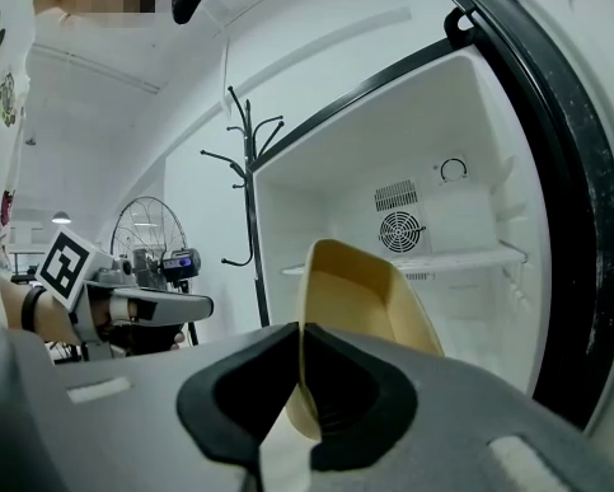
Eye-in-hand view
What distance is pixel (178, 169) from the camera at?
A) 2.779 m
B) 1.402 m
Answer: B
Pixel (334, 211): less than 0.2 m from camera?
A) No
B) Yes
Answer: A
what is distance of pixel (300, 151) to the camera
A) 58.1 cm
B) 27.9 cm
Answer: B
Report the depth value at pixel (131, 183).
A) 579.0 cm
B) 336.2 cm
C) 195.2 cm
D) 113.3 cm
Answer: C
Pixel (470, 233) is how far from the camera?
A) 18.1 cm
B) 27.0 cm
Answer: B
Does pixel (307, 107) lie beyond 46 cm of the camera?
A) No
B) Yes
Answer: B
